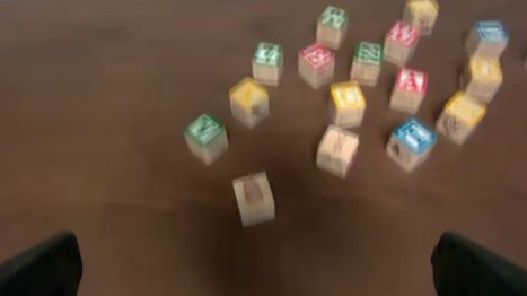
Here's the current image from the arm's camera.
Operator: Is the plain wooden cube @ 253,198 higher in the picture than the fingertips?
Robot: yes
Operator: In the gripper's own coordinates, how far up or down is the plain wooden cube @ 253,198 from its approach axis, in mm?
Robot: down: 121
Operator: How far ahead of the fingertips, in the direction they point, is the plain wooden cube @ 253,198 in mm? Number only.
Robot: 183
